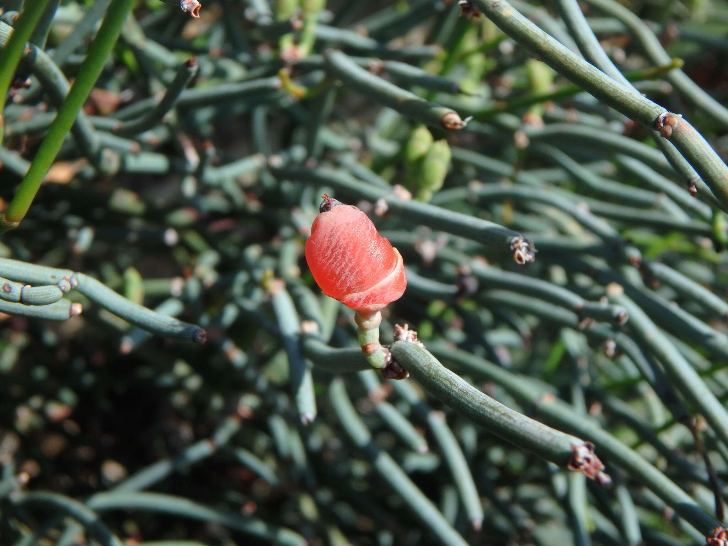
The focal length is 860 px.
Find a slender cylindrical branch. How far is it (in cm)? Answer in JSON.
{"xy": [497, 413], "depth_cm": 6.4}
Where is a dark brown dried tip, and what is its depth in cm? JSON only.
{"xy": [588, 464], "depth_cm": 6.1}
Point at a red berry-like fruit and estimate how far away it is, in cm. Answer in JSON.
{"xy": [354, 259], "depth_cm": 6.4}
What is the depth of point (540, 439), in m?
0.06
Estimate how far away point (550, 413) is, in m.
0.10
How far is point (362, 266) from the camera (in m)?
0.06
